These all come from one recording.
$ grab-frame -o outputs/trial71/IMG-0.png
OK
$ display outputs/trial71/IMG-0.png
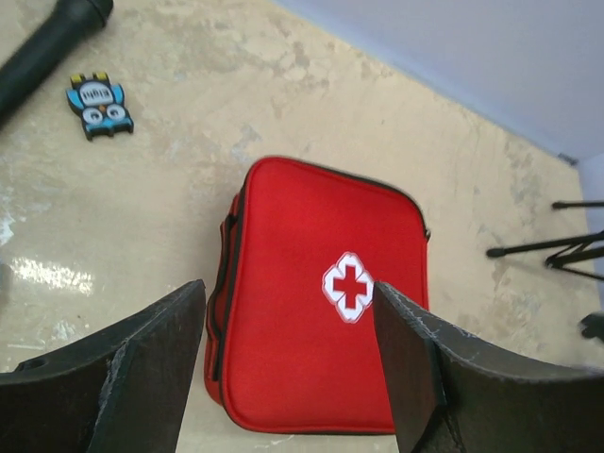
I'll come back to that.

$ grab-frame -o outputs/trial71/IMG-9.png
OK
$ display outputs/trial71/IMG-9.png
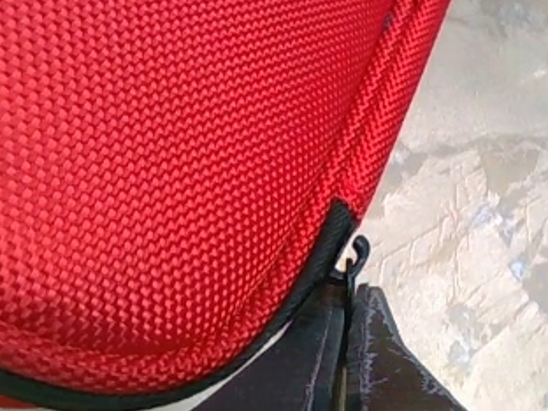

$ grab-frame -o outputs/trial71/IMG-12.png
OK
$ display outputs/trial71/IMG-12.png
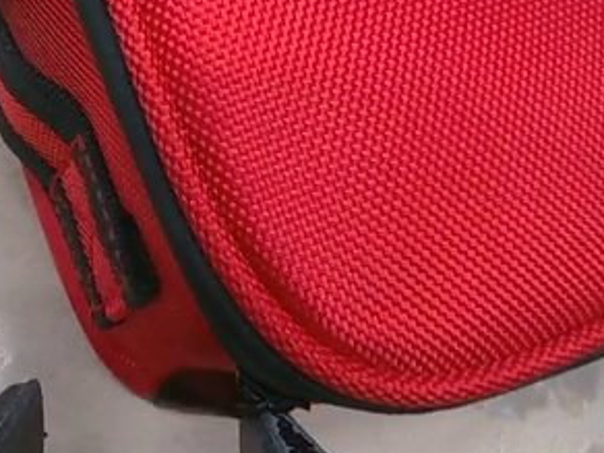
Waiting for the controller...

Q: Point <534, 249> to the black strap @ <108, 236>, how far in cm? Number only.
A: 6.9
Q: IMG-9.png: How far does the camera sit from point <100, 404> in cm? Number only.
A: 10.4
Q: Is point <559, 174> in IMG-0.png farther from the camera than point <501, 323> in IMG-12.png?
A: yes
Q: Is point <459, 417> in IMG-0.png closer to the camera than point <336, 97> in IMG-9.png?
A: yes
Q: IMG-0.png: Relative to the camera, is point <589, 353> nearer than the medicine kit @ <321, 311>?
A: no
